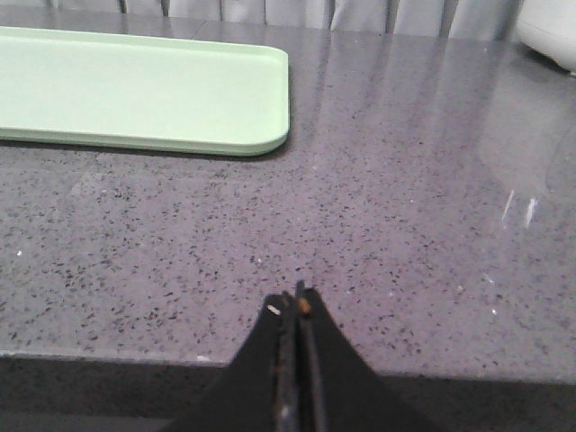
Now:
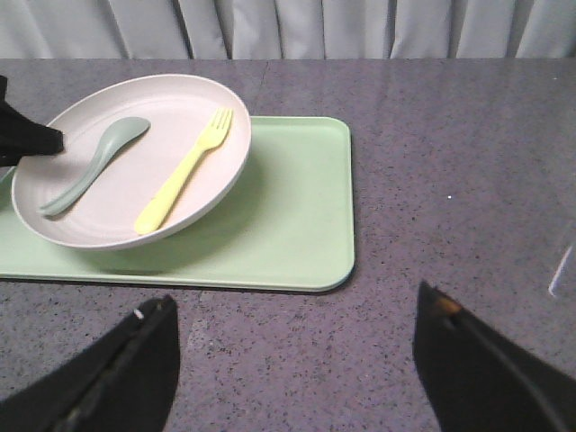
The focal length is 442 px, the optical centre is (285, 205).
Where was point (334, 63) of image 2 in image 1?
[274, 28]
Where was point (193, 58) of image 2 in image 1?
[125, 13]
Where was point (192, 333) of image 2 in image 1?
[79, 183]
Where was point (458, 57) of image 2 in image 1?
[395, 33]
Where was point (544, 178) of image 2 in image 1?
[483, 101]
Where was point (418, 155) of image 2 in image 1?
[357, 81]
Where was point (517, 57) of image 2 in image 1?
[450, 37]
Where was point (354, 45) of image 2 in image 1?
[295, 15]
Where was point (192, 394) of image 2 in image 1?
[68, 230]
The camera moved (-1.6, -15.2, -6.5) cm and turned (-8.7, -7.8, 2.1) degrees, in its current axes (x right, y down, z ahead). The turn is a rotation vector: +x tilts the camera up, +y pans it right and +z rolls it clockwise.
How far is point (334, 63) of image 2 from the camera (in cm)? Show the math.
Match in image 1: (274, 28)
Lens distortion: small
With the camera's turn undone = (274, 28) rotated by (8.7, 7.8, -2.1) degrees = (328, -57)
Parallax in y = -57 − 63 = -120 px
Pixels from centre = -57 − 205 = -262 px
Depth = (focal length × move down − pixels from centre × move ahead) ÷ parallax = (442 × (-15.2) − (-262) × (-6.5)) ÷ (-120) = (-6718.4 − 1703) ÷ (-120) = -8421.4 ÷ (-120) = 70.2 cm
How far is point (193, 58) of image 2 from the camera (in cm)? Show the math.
Match in image 1: (125, 13)
Lens distortion: small
With the camera's turn undone = (125, 13) rotated by (8.7, 7.8, -2.1) degrees = (172, -57)
Parallax in y = -57 − 58 = -115 px
Pixels from centre = -57 − 205 = -262 px
Depth = (focal length × move down − pixels from centre × move ahead) ÷ parallax = (442 × (-15.2) − (-262) × (-6.5)) ÷ (-115) = (-6718.4 − 1703) ÷ (-115) = -8421.4 ÷ (-115) = 73.2 cm
